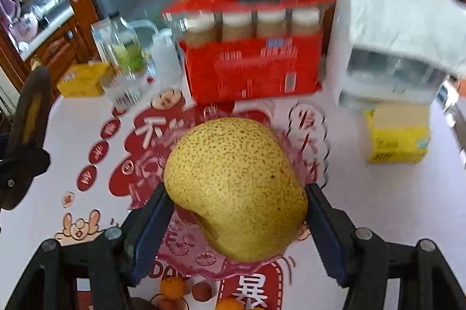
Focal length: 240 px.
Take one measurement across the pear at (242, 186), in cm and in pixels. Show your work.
True size ~ 5.0 cm
Edge pixels: (198, 224), (284, 151)
Apparent size = sqrt((284 - 198)**2 + (224 - 151)**2) = 113 px
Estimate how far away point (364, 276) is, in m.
0.054
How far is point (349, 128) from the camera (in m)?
0.457
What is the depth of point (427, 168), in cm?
37.2
